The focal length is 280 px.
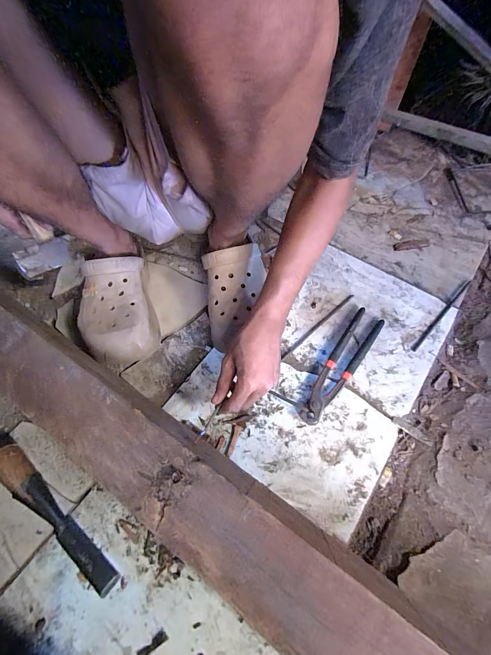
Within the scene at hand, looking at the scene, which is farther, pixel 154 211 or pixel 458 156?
pixel 458 156

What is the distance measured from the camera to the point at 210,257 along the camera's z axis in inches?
17.53

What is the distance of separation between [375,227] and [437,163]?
0.946ft

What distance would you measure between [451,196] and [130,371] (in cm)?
79.5

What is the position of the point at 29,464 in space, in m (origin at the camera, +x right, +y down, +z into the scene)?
(-0.296, 0.188, 0.387)

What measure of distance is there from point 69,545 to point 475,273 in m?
0.804

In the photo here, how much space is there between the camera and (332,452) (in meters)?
0.406

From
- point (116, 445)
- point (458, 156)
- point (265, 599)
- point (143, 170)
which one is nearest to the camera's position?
point (265, 599)

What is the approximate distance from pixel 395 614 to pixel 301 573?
7.7 centimetres

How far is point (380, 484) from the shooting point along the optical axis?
393mm

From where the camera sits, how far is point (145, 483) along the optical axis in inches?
11.17

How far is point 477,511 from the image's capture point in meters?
0.370

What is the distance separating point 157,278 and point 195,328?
14.6 cm

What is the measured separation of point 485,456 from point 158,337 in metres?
0.521

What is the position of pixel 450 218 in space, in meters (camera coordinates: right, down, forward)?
(0.458, -0.244, 0.631)

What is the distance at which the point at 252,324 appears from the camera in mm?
361

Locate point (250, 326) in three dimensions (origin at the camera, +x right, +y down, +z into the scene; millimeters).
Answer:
(7, -1, 360)

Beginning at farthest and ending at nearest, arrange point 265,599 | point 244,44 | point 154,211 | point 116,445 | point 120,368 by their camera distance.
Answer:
point 120,368 > point 154,211 > point 116,445 > point 265,599 > point 244,44

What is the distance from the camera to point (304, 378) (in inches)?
18.00

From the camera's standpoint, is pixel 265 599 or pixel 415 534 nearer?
pixel 265 599

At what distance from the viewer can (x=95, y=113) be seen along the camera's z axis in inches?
11.01

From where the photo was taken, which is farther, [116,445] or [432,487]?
[432,487]

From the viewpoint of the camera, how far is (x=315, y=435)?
417mm
